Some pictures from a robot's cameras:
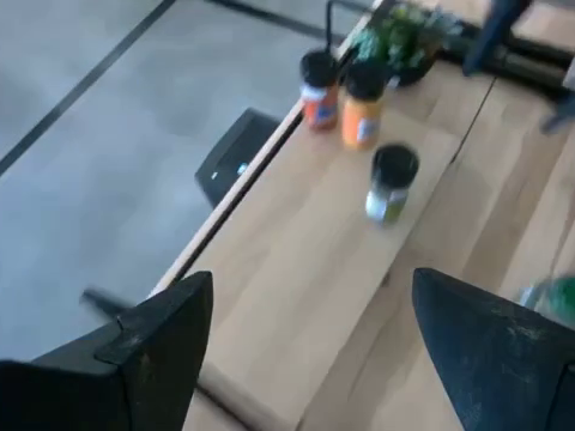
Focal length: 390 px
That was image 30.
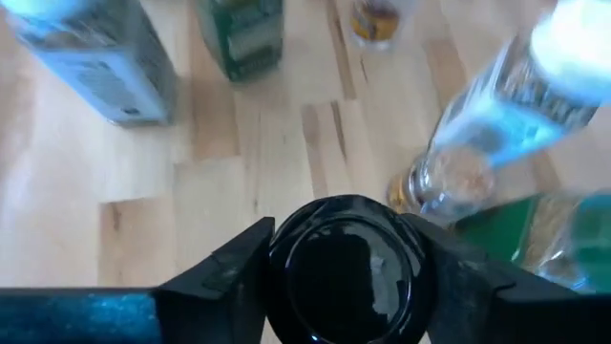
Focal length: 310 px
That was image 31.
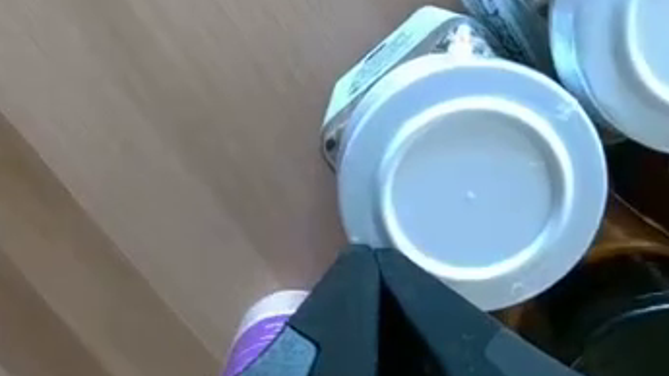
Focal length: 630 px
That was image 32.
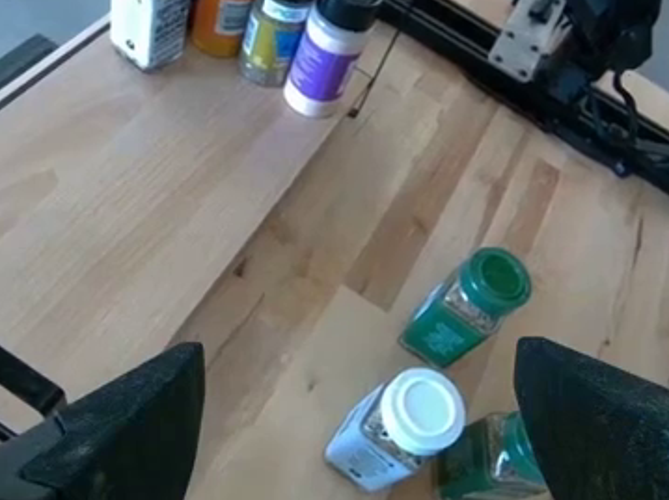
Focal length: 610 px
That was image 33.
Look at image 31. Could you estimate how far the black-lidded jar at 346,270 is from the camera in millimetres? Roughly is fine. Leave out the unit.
79
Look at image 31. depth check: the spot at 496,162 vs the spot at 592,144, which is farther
spot at 592,144
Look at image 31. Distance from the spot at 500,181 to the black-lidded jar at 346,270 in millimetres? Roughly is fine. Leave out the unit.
190
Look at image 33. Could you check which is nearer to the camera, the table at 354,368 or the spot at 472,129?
table at 354,368
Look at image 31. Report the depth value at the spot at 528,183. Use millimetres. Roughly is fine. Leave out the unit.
220
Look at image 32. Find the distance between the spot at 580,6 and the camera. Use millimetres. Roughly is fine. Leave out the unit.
96
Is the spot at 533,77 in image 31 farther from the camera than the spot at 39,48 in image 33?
no
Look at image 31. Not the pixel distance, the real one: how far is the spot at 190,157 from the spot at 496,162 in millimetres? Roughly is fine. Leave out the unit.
191
